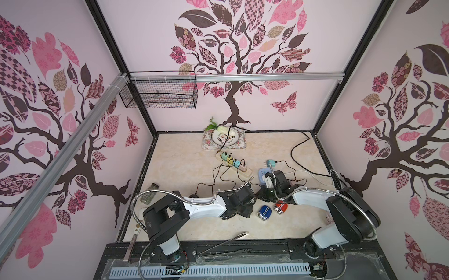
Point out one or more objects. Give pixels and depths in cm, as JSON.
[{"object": "black wire basket", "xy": [157, 89], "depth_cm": 95.5}, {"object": "green leaf sprig", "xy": [213, 125], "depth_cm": 120.6}, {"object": "yellow USB charger on strip", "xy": [230, 162], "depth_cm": 99.2}, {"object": "floral rectangular tray", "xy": [207, 143], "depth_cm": 115.9}, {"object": "metal tongs", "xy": [204, 253], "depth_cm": 74.0}, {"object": "thin black strip cable", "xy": [232, 126], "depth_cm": 123.3}]
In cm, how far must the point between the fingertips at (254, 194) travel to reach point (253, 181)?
9.1
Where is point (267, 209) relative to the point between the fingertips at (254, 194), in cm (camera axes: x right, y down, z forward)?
5.4, 5.4, -6.7
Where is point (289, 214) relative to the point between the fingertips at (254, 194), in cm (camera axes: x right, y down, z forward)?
16.8, 8.3, -5.1
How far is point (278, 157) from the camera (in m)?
1.093
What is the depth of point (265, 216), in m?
0.826
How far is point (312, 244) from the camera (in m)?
0.661
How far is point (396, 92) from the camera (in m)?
0.682
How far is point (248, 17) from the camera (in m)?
0.749
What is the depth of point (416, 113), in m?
0.610
